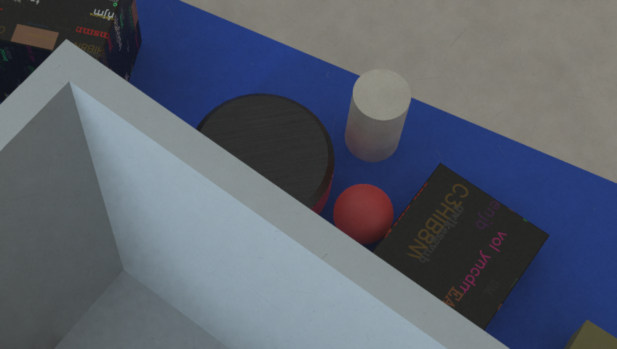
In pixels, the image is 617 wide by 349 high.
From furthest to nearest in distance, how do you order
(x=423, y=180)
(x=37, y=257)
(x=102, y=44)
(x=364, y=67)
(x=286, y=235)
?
(x=364, y=67) → (x=423, y=180) → (x=102, y=44) → (x=37, y=257) → (x=286, y=235)

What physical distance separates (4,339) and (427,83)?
1148mm

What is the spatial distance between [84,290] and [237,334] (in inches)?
3.49

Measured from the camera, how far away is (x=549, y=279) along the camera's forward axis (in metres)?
0.641

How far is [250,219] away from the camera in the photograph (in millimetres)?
420

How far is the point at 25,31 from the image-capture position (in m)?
0.603

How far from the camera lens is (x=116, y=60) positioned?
2.092 feet

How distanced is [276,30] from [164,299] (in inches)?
41.72

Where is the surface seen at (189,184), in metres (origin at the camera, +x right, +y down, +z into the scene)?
(-0.047, 0.004, 0.434)

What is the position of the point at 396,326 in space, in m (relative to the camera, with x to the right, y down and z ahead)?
(0.033, 0.057, 0.408)

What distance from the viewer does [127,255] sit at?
1.948 ft

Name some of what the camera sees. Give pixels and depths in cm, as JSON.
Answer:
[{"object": "box", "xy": [461, 245], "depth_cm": 61.6}]

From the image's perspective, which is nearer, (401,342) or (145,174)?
(401,342)

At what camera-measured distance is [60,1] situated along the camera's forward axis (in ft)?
2.011

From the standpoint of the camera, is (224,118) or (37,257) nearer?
(37,257)

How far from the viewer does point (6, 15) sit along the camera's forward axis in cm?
60.7

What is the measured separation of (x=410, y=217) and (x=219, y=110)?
5.04 inches

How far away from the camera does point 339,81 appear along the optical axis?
69.0 centimetres
